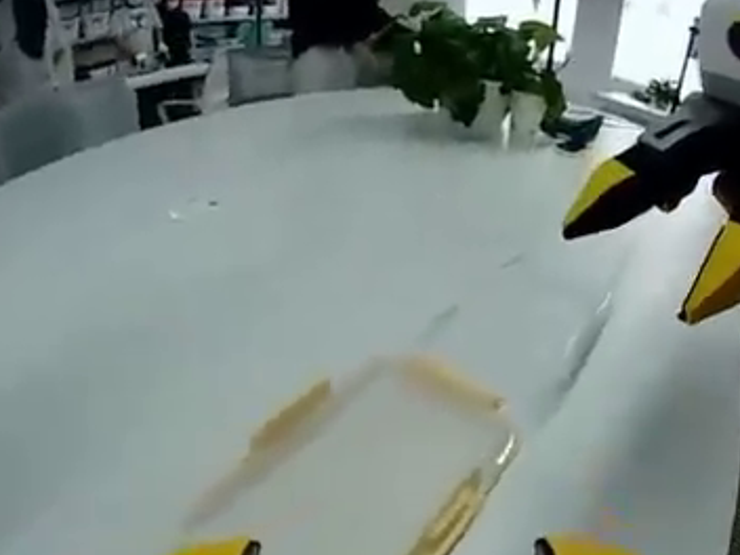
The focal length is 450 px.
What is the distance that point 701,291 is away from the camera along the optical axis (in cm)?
13.3

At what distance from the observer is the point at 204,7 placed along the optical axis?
444.8 cm

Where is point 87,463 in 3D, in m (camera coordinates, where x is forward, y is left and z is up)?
(0.211, 0.173, -0.103)

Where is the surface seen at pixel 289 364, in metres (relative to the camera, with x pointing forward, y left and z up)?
(0.293, 0.055, -0.057)

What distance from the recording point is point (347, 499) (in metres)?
0.207

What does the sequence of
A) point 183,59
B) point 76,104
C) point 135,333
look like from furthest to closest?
point 183,59, point 76,104, point 135,333

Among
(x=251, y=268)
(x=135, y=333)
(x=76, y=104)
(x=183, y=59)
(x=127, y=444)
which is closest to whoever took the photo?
(x=127, y=444)

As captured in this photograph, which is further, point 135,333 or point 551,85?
point 551,85

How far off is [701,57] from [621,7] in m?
6.026

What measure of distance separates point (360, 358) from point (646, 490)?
0.206 m

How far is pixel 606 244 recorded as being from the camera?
48.5 cm

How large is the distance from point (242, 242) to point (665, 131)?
380mm

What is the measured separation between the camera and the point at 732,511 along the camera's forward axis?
0.180 m

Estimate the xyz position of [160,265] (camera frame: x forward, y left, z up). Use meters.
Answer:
(0.401, 0.203, 0.016)

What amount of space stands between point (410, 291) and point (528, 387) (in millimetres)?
133

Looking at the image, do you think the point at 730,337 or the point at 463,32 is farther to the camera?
the point at 463,32

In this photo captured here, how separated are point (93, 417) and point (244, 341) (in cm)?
12.3

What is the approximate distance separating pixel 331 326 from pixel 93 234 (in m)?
0.354

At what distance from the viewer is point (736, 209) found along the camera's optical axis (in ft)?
0.458

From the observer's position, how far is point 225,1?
3922mm

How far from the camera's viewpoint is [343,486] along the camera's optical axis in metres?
0.213

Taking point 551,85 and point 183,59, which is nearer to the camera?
point 551,85

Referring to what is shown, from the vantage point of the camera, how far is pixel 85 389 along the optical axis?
10.29 inches
